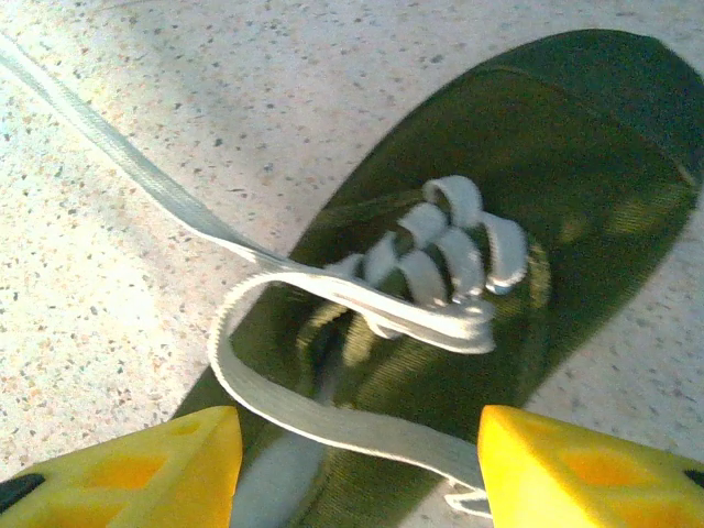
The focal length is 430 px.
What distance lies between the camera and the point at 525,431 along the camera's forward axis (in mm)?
76

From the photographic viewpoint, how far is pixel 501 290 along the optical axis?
0.401 feet

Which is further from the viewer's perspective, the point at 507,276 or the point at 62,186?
the point at 62,186

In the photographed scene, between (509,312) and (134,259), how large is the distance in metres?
0.16

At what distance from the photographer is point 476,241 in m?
0.12

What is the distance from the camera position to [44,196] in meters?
0.20

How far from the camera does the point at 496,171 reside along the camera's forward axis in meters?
0.14

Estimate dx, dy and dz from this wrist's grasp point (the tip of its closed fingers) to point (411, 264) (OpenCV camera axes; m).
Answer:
(0.014, -0.036, 0.021)

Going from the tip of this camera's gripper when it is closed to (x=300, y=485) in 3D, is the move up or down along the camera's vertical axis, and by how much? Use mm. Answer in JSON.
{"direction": "down", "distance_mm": 35}

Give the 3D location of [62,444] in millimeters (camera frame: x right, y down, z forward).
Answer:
(-124, 75, 182)

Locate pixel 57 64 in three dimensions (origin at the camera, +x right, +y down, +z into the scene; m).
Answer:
(-0.144, -0.100, 0.208)

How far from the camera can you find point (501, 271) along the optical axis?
0.12m

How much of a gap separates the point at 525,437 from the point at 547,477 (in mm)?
11

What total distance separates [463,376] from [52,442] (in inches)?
6.92

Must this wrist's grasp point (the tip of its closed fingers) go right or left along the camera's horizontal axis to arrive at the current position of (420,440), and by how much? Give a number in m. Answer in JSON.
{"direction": "right", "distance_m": 0.018}

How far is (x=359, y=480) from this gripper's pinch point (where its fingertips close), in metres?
0.05

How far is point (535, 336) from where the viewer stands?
130mm

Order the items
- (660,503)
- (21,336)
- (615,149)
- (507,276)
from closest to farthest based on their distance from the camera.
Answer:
1. (660,503)
2. (507,276)
3. (615,149)
4. (21,336)

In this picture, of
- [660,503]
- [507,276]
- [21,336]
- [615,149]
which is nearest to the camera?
[660,503]

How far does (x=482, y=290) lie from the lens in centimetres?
11.8

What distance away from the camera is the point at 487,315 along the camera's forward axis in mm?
108

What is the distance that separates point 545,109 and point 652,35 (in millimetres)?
89

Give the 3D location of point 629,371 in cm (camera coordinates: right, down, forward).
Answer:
(10.8, 4.0, 16.7)

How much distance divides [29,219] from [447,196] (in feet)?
0.63

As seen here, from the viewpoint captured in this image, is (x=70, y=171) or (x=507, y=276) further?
(x=70, y=171)

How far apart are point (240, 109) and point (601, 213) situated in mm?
154

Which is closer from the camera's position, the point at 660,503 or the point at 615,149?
the point at 660,503
